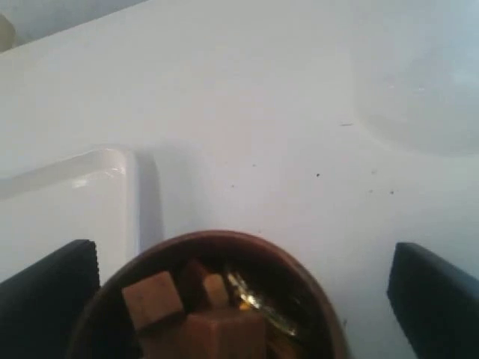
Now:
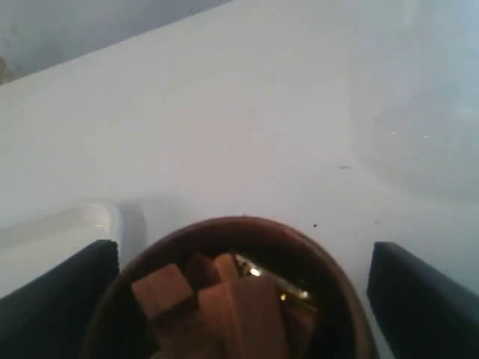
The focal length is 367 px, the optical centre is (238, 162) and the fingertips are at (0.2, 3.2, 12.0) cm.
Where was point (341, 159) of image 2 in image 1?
[343, 117]
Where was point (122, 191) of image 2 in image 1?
[135, 141]
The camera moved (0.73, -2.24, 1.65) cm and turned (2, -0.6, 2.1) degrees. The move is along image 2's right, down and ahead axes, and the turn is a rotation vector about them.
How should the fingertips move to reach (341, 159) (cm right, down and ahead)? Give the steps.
Match in image 1: (343, 117)
Lens distortion: small
With the camera's turn undone = (343, 117) rotated by (-2, 0.6, -2.1) degrees = (345, 126)
Disparity in y = 126 - 159 = -33 px
Pixels from centre = 126 - 162 = -36 px
Depth = (focal length × move down - pixels from centre × move ahead) / disparity = (367 × (-2.24) - (-36) × 1.65) / (-33) = (-822.08 - (-59.4)) / (-33) = -762.68 / (-33) = 23.1 cm
Right of the camera = (x - centre x) × depth / focal length = (341 - 238) × 23.1 / 367 = 6.5 cm
Down from the camera = (y - centre y) × depth / focal length = (159 - 162) × 23.1 / 367 = -0.2 cm
From the fingertips = (right, down, depth) - fingertips = (6.5, -0.2, 23.1) - (0.2, 3.2, 12.0) = (6.3, -3.4, 11.1) cm
Is that point where the fingertips would close? no
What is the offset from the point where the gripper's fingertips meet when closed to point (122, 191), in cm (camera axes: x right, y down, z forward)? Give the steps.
Match in image 1: (135, 141)
Lens distortion: small
With the camera's turn undone = (135, 141) rotated by (-2, 0.6, -2.1) degrees = (139, 158)
Disparity in y = 158 - 191 = -33 px
Pixels from centre = 158 - 162 = -4 px
Depth = (focal length × move down - pixels from centre × move ahead) / disparity = (367 × (-2.24) - (-4) × 1.65) / (-33) = (-822.08 - (-6.6)) / (-33) = -815.48 / (-33) = 24.7 cm
Right of the camera = (x - centre x) × depth / focal length = (122 - 238) × 24.7 / 367 = -7.8 cm
Down from the camera = (y - centre y) × depth / focal length = (191 - 162) × 24.7 / 367 = 2.0 cm
From the fingertips = (right, down, depth) - fingertips = (-7.8, 2.0, 24.7) - (0.2, 3.2, 12.0) = (-8.0, -1.2, 12.7) cm
Is that point where the fingertips would close? no
